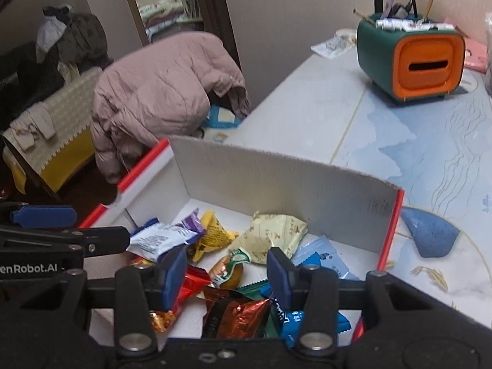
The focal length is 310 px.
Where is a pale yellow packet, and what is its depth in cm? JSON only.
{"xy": [280, 231], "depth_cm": 31.4}
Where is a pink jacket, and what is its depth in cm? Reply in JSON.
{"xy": [152, 93], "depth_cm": 92.5}
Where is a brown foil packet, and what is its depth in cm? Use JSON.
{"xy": [234, 315], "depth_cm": 23.7}
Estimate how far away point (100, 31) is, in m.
1.62
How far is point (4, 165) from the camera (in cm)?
164.4
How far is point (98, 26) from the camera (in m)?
1.59
